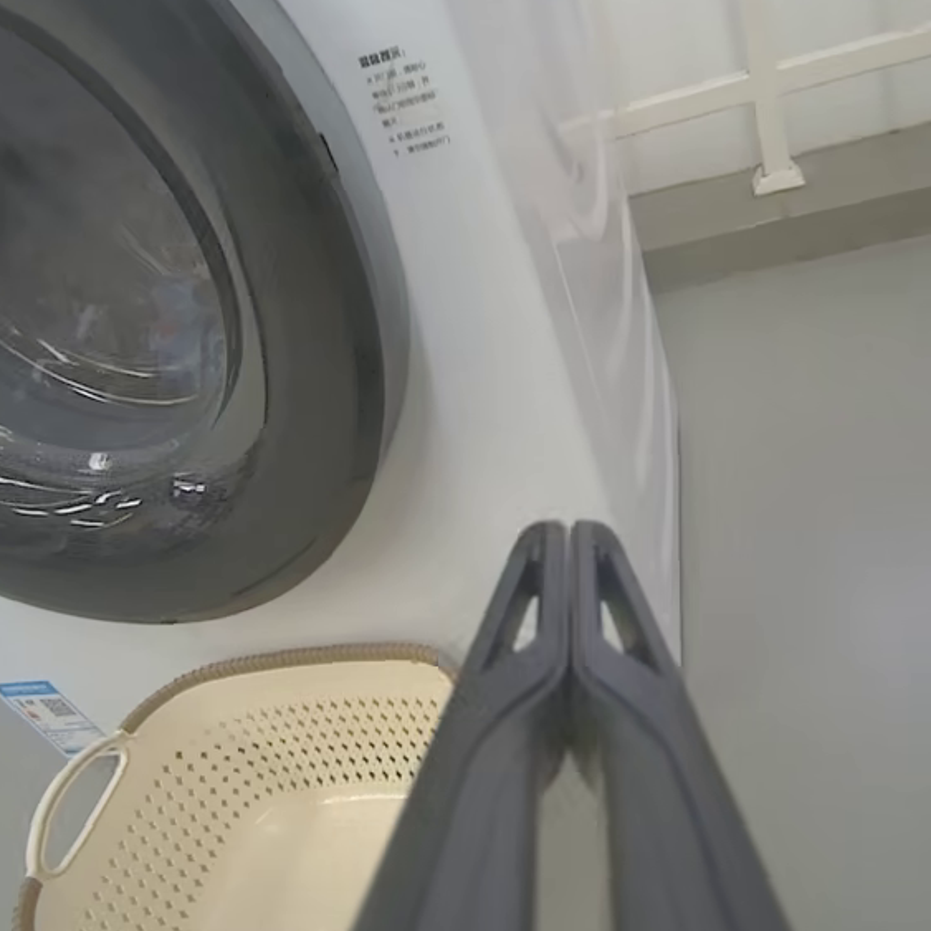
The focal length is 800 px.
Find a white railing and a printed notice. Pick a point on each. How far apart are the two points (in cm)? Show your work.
White railing: pixel (776, 73), depth ≈ 103.9 cm
Printed notice: pixel (401, 81), depth ≈ 35.1 cm
Offset across the image ≈ 48.3 cm
Depth offset = 103.9 - 35.1 = 68.8 cm
Straight-line distance = √(offset across the image² + depth offset²) = √(48.3² + 68.8²) = 84.1 cm
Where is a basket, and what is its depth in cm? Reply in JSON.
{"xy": [194, 905], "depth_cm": 57.0}
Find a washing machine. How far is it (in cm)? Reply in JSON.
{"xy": [55, 144], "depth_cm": 40.4}
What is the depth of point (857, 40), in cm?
103.2
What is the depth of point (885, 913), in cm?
43.6
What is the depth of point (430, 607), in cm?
53.8
